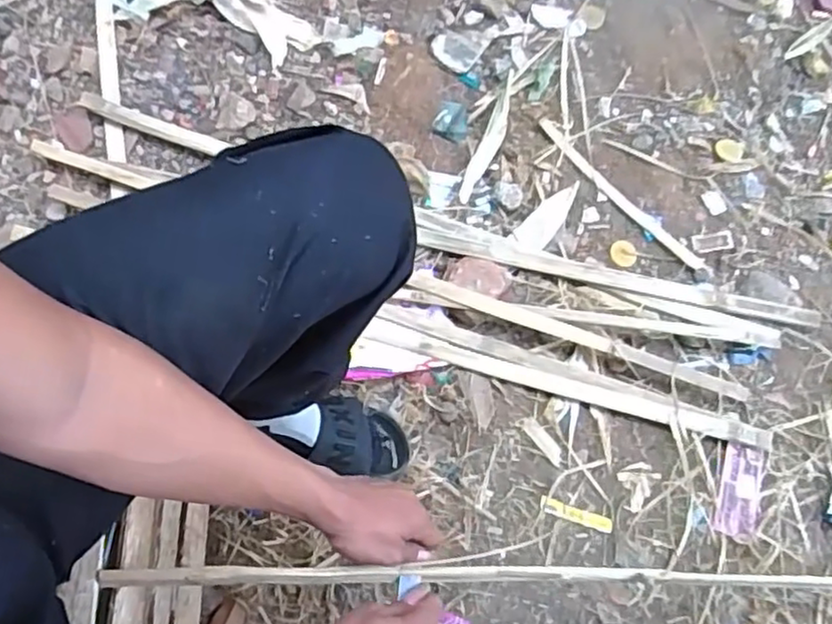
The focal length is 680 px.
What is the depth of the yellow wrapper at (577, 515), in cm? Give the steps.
Edge pixels: (541, 504), (612, 528)
Real size ≈ 9.6 cm
Size in the image = sqrt((612 - 541)^2 + (528 - 504)^2) = 75 px
Depth = focal length * real size / size in the image = 680 * 9.6 / 75 = 87.0 cm
